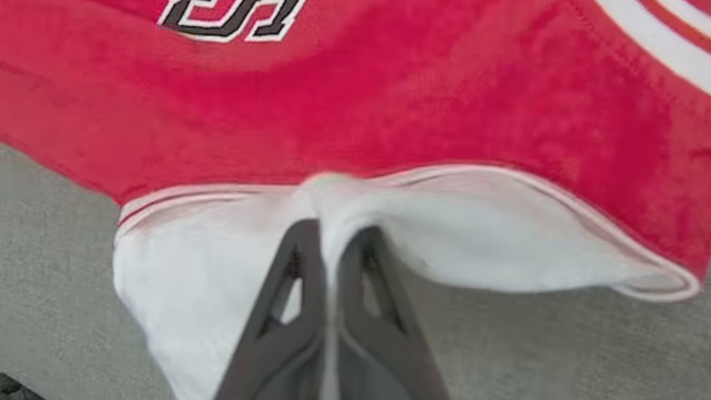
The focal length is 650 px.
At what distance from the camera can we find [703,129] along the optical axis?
0.16m

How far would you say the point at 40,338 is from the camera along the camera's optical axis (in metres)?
0.25

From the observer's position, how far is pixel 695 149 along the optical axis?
0.16m

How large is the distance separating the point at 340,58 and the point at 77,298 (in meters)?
0.14

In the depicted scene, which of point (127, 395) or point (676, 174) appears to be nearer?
point (676, 174)

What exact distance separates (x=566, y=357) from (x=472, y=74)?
0.08 meters

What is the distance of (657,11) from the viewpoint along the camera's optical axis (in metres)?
0.17

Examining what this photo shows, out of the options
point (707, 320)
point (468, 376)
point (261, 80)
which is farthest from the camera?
point (261, 80)

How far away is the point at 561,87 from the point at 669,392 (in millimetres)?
82

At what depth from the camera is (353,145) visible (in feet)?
0.65

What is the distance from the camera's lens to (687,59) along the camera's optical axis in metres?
0.16

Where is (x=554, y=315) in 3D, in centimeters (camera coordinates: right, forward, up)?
(5.3, 17.7, -3.1)

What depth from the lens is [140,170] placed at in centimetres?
22.1

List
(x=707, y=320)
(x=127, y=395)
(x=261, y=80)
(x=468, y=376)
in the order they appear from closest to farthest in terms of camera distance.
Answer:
(x=707, y=320)
(x=468, y=376)
(x=261, y=80)
(x=127, y=395)

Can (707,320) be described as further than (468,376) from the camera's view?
No

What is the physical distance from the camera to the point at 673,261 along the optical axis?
16.5cm

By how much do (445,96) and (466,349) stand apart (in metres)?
0.07

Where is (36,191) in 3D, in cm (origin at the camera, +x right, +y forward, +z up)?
(-13.1, 26.0, 0.3)

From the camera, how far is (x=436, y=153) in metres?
0.19

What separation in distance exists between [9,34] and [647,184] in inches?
8.73

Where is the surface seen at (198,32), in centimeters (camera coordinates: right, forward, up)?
(-5.5, 22.3, 5.9)

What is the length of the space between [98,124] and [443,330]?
0.14 m

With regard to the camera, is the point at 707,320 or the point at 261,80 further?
the point at 261,80
